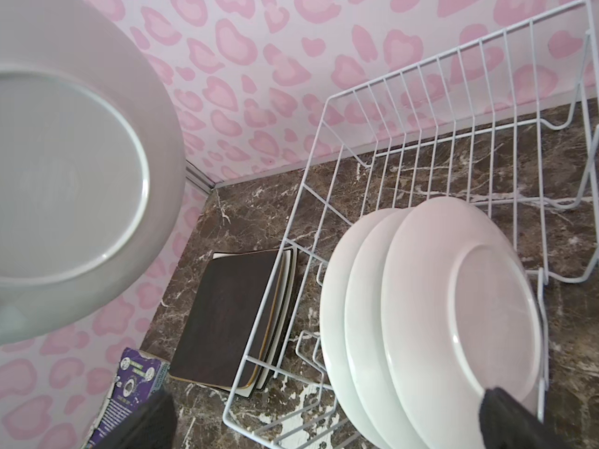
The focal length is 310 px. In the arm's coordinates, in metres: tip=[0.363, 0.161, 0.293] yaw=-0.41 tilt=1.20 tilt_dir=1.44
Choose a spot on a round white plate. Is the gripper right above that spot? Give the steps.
Round white plate: pixel (460, 319)
Where the gripper would land: (463, 444)
Gap right in the image ≈ 0.022 m
Gap up in the image ≈ 0.065 m
Image right, in the arm's axes = (cos(yaw), sin(yaw)) = (cos(-0.41), sin(-0.41)) = (0.917, -0.399)
Image up, in the arm's axes = (-sin(yaw), cos(yaw)) = (0.399, 0.917)
Move = gap right × image right + gap up × image up = 0.022 × (0.917, -0.399) + 0.065 × (0.399, 0.917) = (0.046, 0.051) m
New position = tip + move = (0.363, 0.161) + (0.046, 0.051) = (0.409, 0.212) m
Length of the move = √(0.046² + 0.051²) = 0.069 m
Lined up (within 0.02 m)? 0.069 ≥ 0.02, so no
